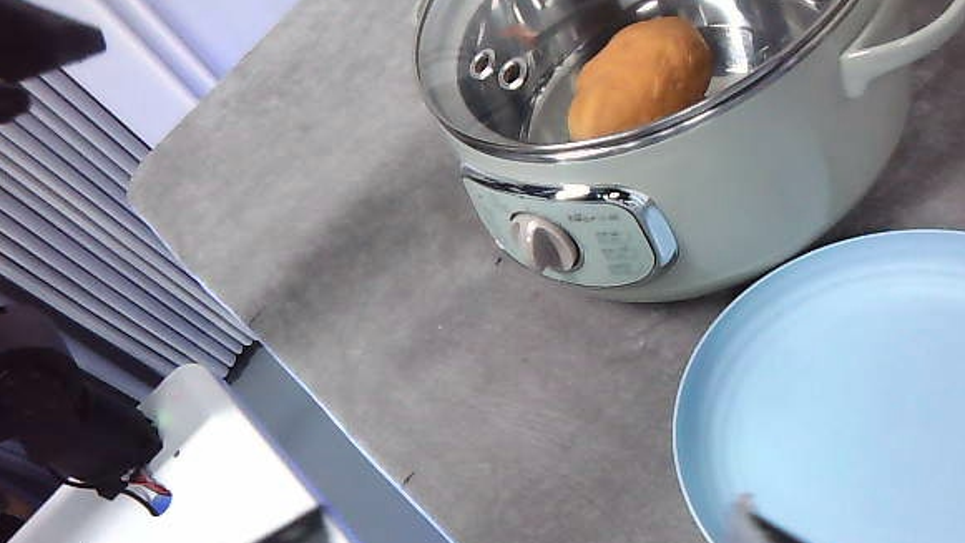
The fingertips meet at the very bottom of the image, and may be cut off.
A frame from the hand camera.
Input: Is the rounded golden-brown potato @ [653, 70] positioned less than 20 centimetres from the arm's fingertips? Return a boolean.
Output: false
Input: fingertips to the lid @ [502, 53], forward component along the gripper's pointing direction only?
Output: approx. 37.1 centimetres
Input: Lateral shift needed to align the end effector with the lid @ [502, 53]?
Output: left 1.6 centimetres
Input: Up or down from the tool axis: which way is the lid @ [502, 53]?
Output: up
